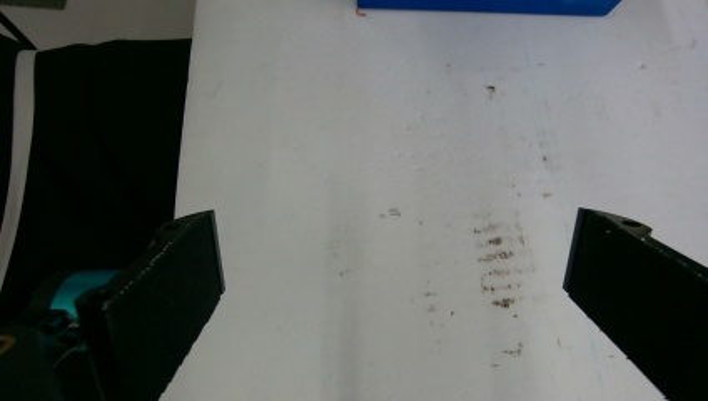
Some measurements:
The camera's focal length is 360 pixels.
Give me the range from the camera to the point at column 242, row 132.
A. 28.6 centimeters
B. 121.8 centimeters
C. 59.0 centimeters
A. 28.6 centimeters
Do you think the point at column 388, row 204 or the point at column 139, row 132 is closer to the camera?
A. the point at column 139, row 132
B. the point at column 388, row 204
B. the point at column 388, row 204
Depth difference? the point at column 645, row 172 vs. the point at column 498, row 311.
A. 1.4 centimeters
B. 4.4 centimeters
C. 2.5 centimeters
B. 4.4 centimeters
